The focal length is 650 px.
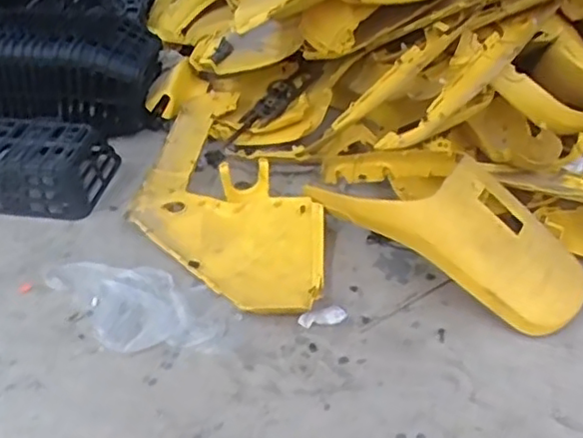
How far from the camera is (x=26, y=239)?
1385 millimetres

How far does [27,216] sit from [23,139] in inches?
7.01

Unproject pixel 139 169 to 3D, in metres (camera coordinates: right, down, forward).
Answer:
(-0.364, -0.118, 1.568)

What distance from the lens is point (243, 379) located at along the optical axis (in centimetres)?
108.1

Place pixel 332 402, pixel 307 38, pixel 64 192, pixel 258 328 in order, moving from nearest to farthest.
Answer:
pixel 332 402
pixel 258 328
pixel 64 192
pixel 307 38

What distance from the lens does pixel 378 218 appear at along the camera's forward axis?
47.86 inches

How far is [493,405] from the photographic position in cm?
102.5

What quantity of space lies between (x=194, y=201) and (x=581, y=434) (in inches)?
35.34

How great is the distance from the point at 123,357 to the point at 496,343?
25.54 inches

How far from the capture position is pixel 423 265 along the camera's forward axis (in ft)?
4.267

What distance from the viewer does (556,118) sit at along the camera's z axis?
157.4 centimetres

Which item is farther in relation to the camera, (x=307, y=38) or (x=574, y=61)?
(x=307, y=38)

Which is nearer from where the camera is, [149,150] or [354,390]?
[354,390]

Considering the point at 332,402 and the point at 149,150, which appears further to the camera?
the point at 149,150

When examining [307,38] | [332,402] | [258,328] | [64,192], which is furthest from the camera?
[307,38]

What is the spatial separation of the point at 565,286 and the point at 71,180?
1049mm

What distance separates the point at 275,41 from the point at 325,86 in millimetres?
206

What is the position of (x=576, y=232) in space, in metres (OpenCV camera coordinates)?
(0.598, 0.028, 1.342)

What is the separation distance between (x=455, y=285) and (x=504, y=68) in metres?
0.601

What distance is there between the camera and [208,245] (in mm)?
1358

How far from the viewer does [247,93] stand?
1.808 metres

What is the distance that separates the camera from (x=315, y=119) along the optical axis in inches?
63.57

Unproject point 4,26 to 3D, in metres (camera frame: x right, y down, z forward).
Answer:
(-0.715, -0.479, 1.647)
